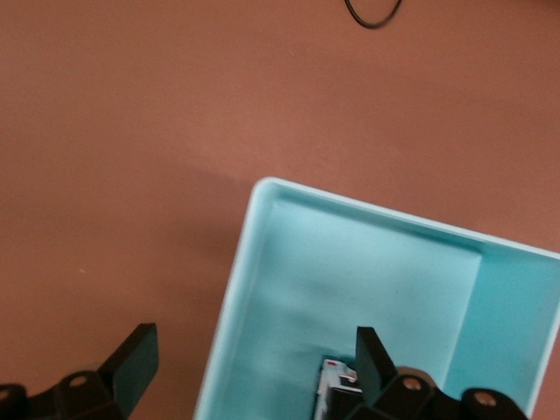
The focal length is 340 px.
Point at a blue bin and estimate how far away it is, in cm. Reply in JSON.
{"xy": [262, 289], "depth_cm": 35.3}
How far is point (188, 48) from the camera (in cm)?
34.9
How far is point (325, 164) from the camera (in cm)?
34.8
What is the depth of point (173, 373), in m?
0.362
